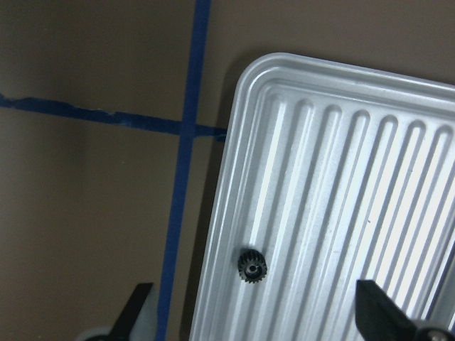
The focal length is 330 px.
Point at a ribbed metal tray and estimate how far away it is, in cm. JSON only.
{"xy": [335, 181], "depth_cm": 23.9}
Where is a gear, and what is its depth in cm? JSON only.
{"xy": [252, 262], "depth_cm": 24.0}
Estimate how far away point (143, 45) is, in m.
0.22
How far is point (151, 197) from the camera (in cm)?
24.3
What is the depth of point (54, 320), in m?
0.27
